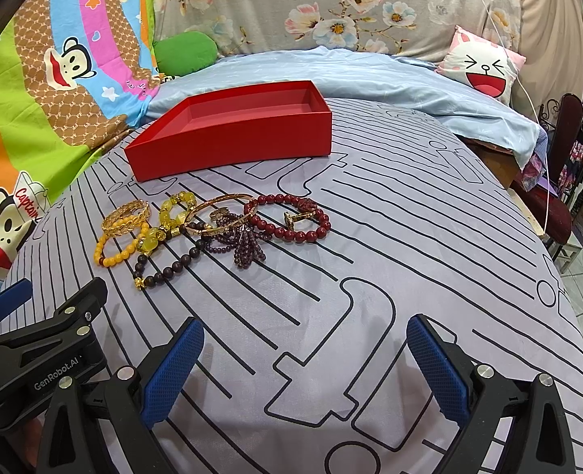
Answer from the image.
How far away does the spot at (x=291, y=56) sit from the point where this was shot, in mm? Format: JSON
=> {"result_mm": 911}
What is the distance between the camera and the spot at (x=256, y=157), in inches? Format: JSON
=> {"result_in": 10.3}
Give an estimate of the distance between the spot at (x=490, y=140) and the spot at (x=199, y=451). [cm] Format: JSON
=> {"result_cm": 73.3}
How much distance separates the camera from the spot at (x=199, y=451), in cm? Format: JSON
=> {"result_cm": 8.3}
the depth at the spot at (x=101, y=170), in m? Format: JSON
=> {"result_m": 0.331}
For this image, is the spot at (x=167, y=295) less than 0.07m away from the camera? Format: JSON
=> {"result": false}
